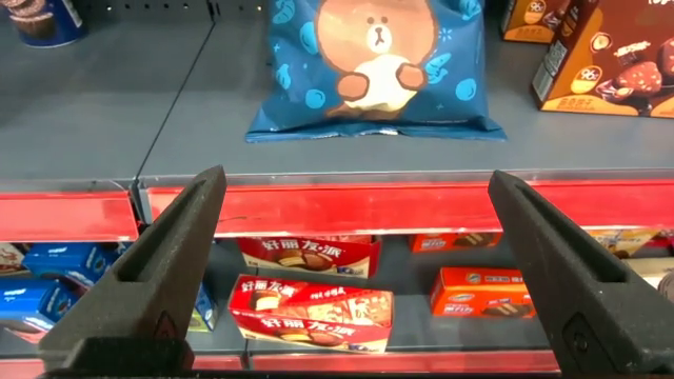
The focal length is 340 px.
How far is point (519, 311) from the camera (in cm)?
54.1
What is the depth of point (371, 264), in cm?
58.2
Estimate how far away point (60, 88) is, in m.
0.32
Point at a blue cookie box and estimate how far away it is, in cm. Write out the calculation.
Pixel: (38, 300)
Edges: (38, 280), (38, 327)
Apparent size = 327 − 280 = 47 px
True size ≈ 6.6 cm
Distance from the camera = focal length × true size / apparent size = 340 × 6.6 / 47 = 47.7 cm
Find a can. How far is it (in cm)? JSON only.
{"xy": [47, 22], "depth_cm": 35.8}
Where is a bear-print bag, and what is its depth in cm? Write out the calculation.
Pixel: (380, 58)
Edges: (274, 70), (484, 69)
Apparent size = √((484 − 274)² + (70 − 69)²) = 210 px
True size ≈ 14.3 cm
Distance from the camera = focal length × true size / apparent size = 340 × 14.3 / 210 = 23.2 cm
